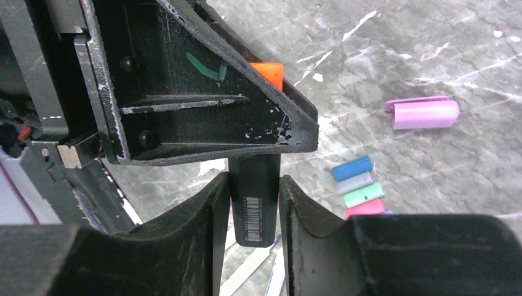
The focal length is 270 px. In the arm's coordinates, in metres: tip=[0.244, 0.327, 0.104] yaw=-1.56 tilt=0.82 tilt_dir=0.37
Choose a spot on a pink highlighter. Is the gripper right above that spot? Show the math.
Pink highlighter: pixel (430, 112)
Spot straight below the gripper: (255, 180)
Offset right in the picture: about 0.096 m
Offset up in the picture: about 0.038 m
Picture right, in the arm's axes = (cos(yaw), sin(yaw)) = (cos(-1.56), sin(-1.56)) = (0.011, -1.000)
Picture up, in the arm's axes = (-sin(yaw), cos(yaw)) = (1.000, 0.011)
Move = offset right * picture right + offset up * picture up = 0.096 * (0.011, -1.000) + 0.038 * (1.000, 0.011) = (0.039, -0.096) m
Goal = tip + move = (0.244, 0.327) + (0.039, -0.096) = (0.283, 0.231) m
Distance to move = sqrt(0.039^2 + (-0.096)^2) = 0.104 m
Lined up (within 0.02 m)? 0.104 >= 0.02, so no
